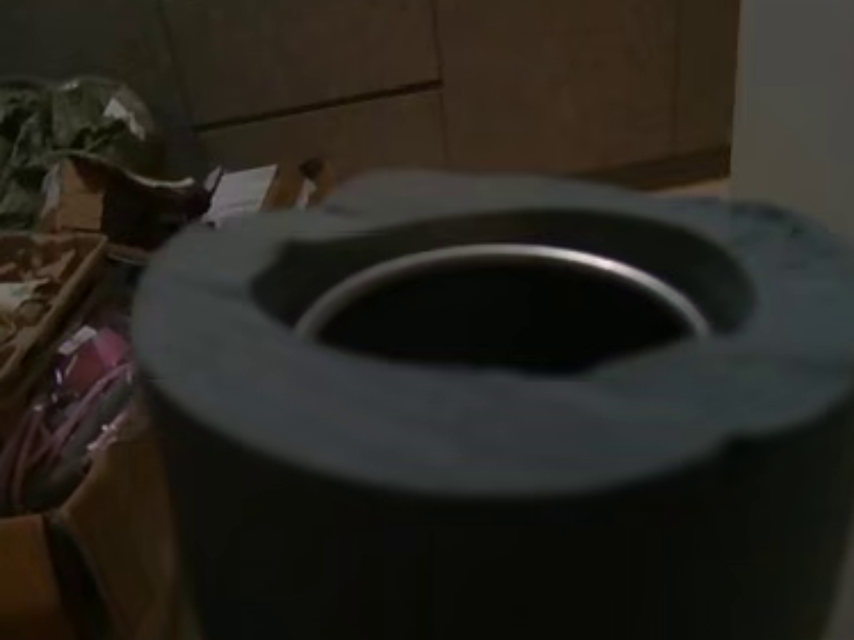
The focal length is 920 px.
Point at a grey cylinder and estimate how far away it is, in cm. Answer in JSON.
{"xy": [517, 444], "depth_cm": 5.4}
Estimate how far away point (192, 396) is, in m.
0.057
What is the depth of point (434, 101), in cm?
154.9
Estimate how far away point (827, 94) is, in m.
0.634
